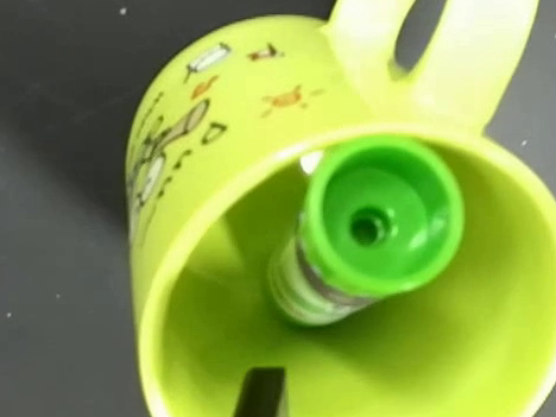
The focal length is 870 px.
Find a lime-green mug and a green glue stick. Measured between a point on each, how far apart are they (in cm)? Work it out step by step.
Lime-green mug: pixel (421, 379), depth: about 20.5 cm
Green glue stick: pixel (373, 245), depth: about 15.6 cm
Gap across the image: about 3.1 cm
Depth gap = 20.5 - 15.6 = 4.9 cm
Straight-line distance = sqrt(gap across the image^2 + depth gap^2) = sqrt(3.1^2 + 4.9^2) = 5.8 cm
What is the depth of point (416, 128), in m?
0.148
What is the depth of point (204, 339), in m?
0.212
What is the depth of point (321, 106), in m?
0.155
